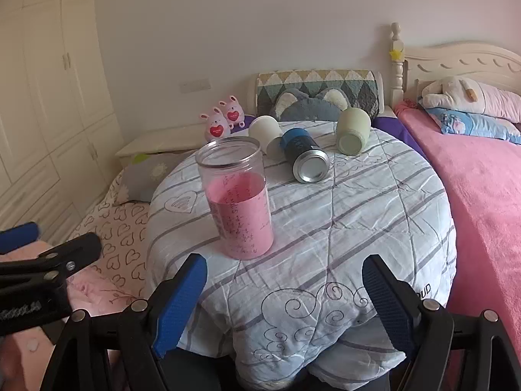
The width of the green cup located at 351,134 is 71 mm.
